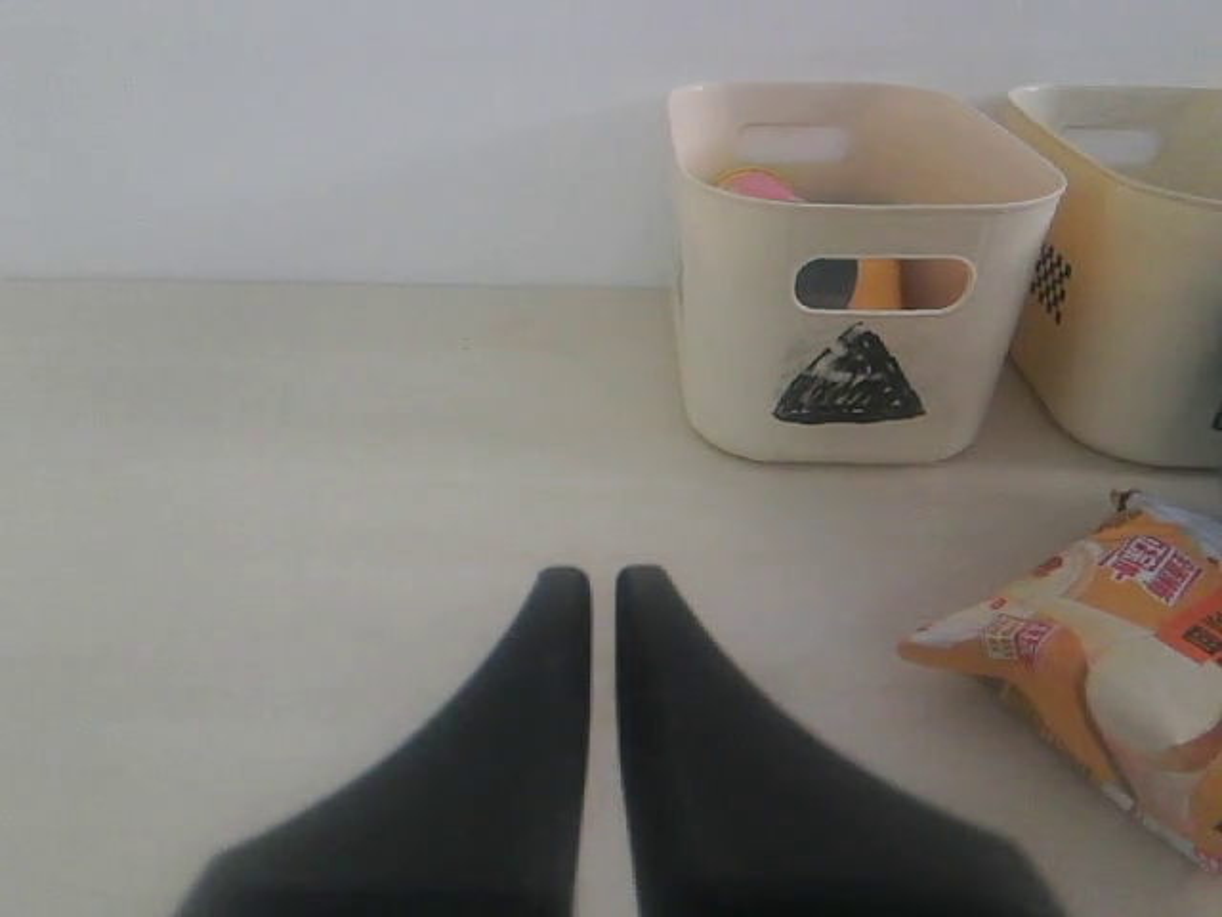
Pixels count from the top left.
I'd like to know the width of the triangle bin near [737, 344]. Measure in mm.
164
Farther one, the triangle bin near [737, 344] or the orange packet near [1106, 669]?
triangle bin
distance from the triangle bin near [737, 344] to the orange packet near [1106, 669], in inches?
8.3
